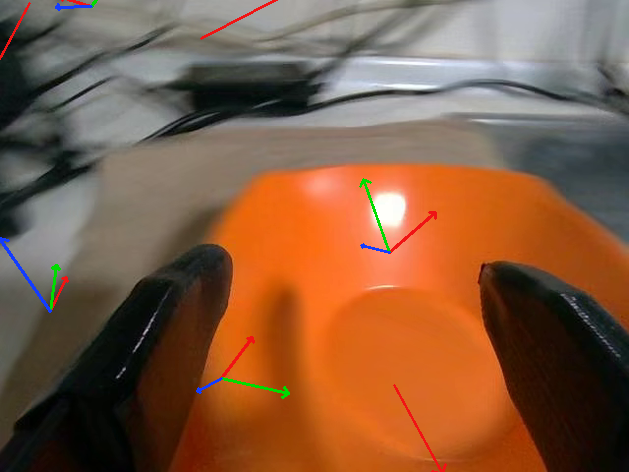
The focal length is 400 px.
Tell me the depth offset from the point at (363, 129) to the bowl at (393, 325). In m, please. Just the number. -0.169
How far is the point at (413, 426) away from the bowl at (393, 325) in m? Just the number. 0.051
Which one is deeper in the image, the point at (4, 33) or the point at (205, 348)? point at (4, 33)
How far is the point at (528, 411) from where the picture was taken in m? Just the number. 0.080
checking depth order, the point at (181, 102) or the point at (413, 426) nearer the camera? point at (413, 426)
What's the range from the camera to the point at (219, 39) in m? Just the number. 0.407
